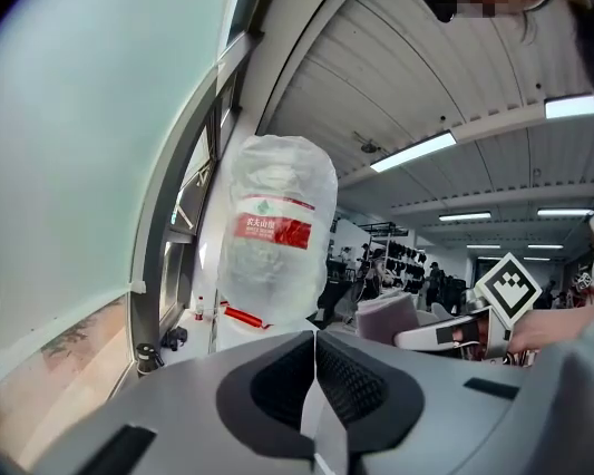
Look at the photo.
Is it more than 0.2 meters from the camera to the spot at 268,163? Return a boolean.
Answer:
True
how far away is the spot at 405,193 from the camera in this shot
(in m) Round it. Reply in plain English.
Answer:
About 3.1 meters.
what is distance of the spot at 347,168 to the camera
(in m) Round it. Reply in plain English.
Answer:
I'd estimate 3.0 meters.
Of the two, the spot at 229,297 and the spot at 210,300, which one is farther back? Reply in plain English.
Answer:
The spot at 210,300, it's more distant.
